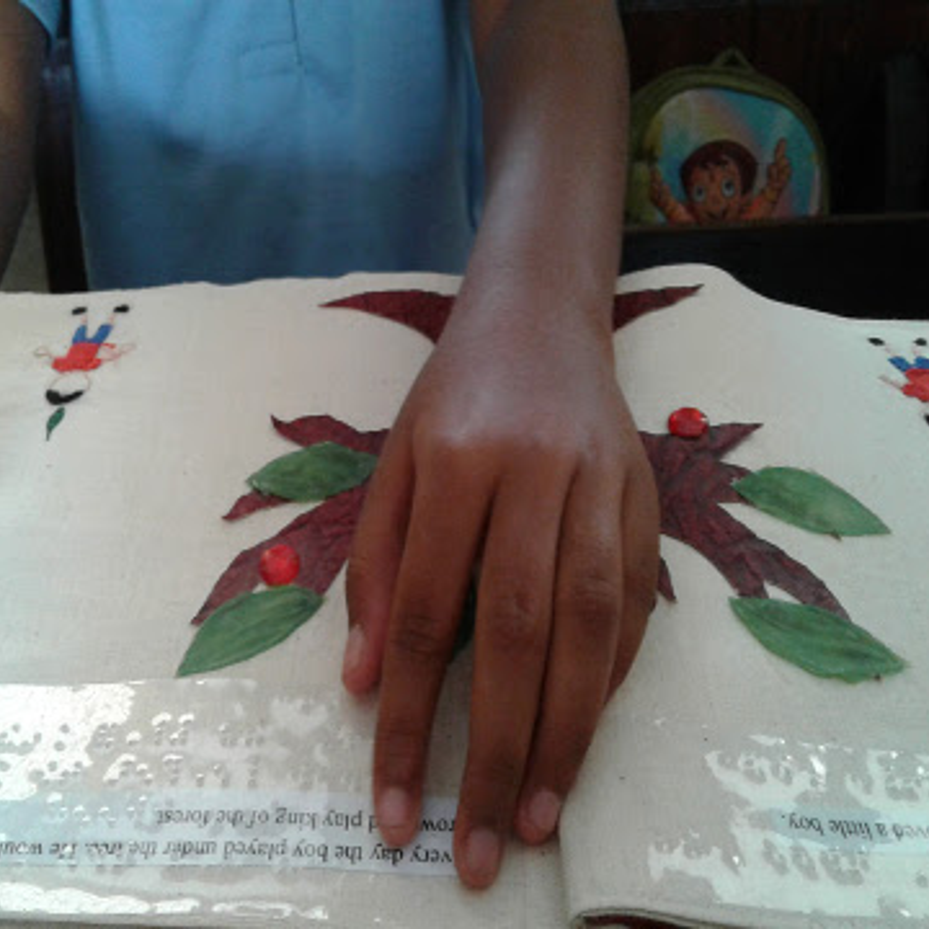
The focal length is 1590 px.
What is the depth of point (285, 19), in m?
1.252
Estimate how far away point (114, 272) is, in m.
1.383
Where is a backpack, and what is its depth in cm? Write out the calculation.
Location: (723, 148)
Endpoints: (630, 140), (824, 158)
Apparent size = sqrt((824 - 630)**2 + (158 - 140)**2) = 195 px
Real size ~ 25.0 cm
Depth = focal length * real size / apparent size = 1590 * 25.0 / 195 = 203.8 cm
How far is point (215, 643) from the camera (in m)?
0.880
